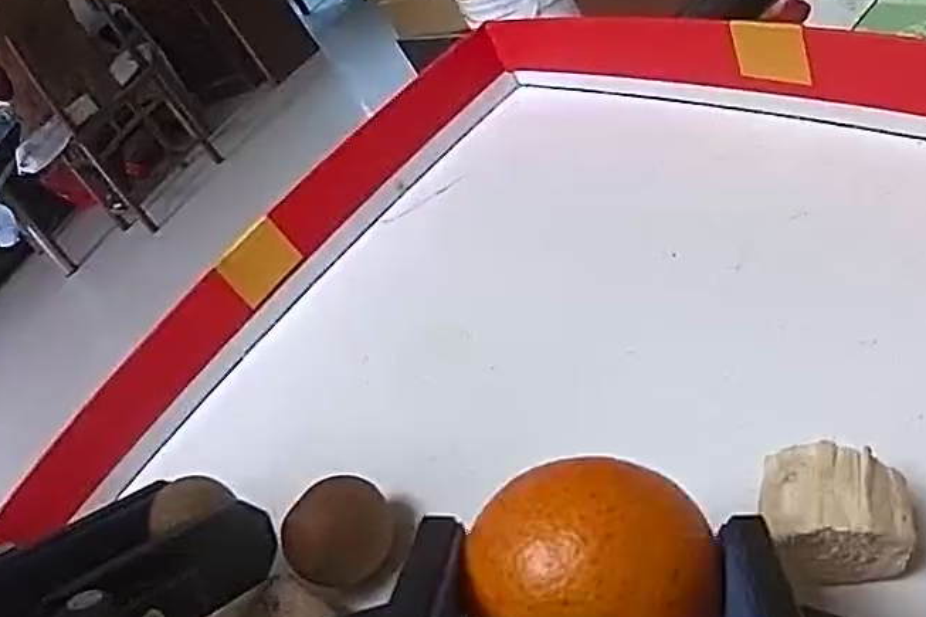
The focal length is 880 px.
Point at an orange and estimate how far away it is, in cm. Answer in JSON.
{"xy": [592, 576], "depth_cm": 10.1}
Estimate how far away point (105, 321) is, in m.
2.486
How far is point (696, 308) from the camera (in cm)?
20.4
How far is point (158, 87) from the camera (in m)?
2.954
